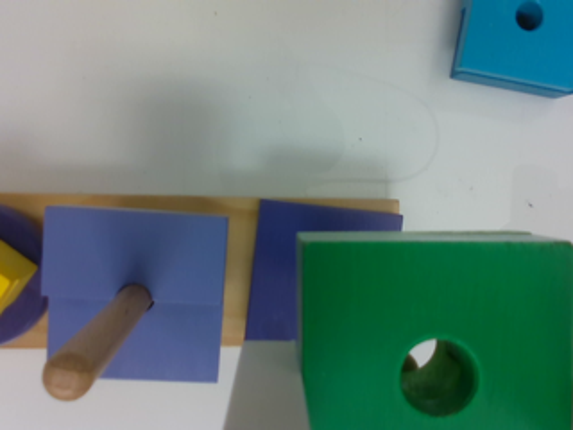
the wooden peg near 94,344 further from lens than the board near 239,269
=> No.
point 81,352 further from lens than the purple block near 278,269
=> No.
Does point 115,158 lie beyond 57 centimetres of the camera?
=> No.
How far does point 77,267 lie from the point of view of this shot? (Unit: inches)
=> 9.2 inches.
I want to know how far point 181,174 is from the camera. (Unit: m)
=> 0.322 metres.
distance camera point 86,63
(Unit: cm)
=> 31.6 centimetres.
